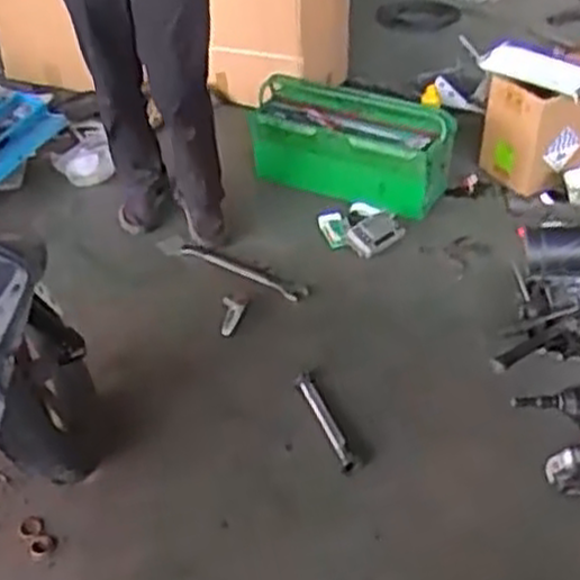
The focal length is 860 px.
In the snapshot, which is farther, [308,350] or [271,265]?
[271,265]

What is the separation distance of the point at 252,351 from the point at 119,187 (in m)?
0.785

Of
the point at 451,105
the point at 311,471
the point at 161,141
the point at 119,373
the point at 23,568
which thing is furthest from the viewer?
the point at 451,105

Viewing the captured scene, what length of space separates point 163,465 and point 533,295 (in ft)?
3.251

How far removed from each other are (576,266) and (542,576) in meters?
1.063

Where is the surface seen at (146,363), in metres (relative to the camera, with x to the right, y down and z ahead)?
(-0.333, 0.171, 1.997)

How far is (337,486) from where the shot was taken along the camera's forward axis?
1.712 m

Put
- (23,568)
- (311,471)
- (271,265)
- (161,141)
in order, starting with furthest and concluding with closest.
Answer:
(161,141) → (271,265) → (311,471) → (23,568)

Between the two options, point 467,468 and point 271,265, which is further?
point 271,265

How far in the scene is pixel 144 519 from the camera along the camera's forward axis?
1.674m

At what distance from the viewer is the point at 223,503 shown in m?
1.701

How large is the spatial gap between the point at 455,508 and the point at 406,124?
1.158 m

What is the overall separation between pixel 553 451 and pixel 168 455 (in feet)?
2.548

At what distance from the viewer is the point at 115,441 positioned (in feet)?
6.014

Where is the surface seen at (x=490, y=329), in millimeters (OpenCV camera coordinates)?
(488, 97, 2117)

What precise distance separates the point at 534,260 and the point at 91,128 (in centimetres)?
233.4

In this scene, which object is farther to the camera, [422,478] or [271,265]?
[271,265]

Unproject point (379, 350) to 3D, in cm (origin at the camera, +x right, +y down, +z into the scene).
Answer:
(20.7, 13.9, 200.7)

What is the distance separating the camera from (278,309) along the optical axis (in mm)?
2110

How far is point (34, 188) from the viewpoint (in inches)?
101.69

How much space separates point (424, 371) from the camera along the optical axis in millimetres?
1944

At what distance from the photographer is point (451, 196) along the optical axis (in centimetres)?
261.8

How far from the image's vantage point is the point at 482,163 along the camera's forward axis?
2630mm
